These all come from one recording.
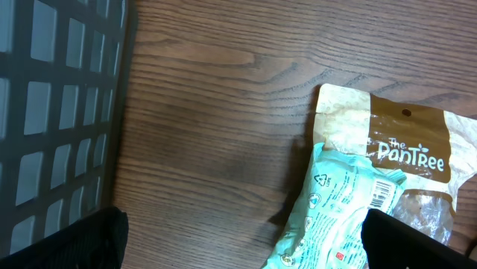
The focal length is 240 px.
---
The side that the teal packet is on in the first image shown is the right.
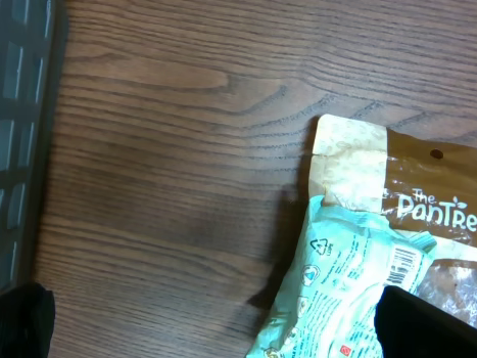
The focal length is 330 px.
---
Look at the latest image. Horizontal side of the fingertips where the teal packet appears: right
